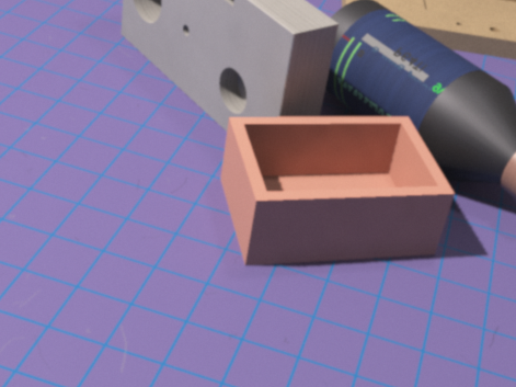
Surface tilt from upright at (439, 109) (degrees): 34
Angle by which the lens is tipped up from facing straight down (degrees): 52
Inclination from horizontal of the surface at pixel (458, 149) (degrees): 84
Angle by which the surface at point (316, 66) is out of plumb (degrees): 0
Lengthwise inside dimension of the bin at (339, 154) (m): 0.083
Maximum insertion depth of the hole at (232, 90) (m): 0.012
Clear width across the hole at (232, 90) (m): 0.025
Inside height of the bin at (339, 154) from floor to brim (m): 0.032
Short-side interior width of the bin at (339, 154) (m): 0.052
